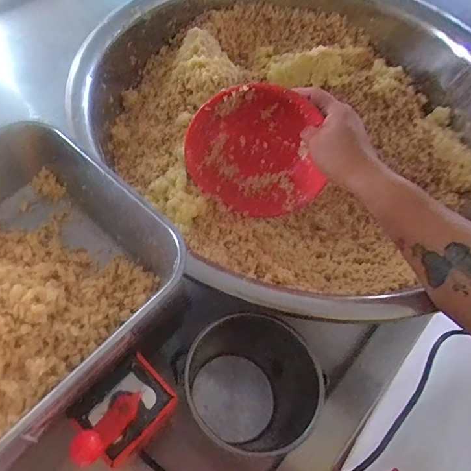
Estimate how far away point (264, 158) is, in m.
0.477
